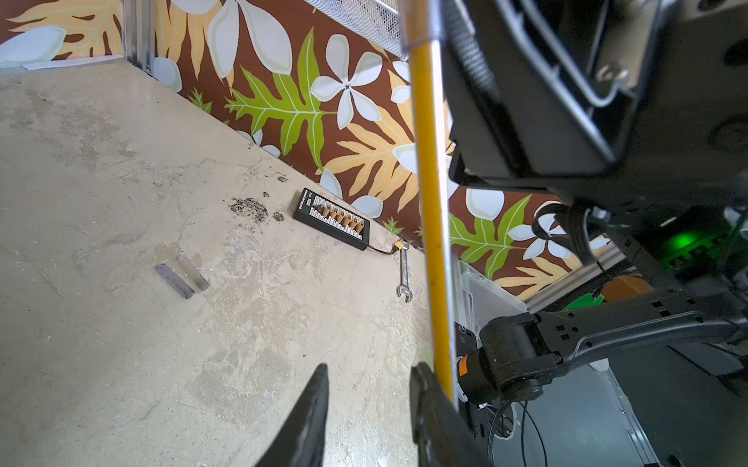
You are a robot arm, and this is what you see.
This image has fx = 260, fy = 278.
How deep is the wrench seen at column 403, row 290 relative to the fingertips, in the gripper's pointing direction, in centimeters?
32.0 centimeters
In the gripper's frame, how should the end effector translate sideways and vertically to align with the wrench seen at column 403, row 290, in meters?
Right 0.058 meters, down 0.220 meters
